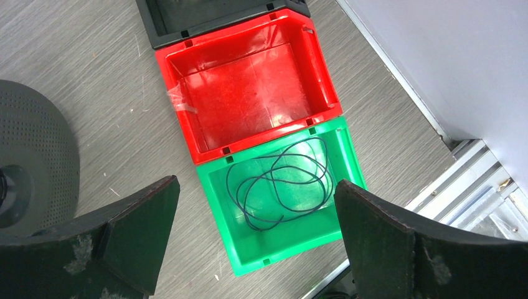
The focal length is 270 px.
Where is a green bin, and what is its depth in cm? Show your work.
Location: (257, 248)
Endpoints: (216, 222), (360, 171)
Apparent span = √((360 − 216)² + (222 − 171)²) = 153 px
Real span ≈ 17.5 cm
Depth = focal length × real span / apparent span = 270 × 17.5 / 153 = 30.9 cm
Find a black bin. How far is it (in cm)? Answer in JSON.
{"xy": [179, 20], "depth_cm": 33.5}
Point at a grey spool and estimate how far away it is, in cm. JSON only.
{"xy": [39, 152], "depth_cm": 26.2}
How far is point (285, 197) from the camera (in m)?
0.352
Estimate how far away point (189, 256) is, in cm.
34.8
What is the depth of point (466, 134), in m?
0.384
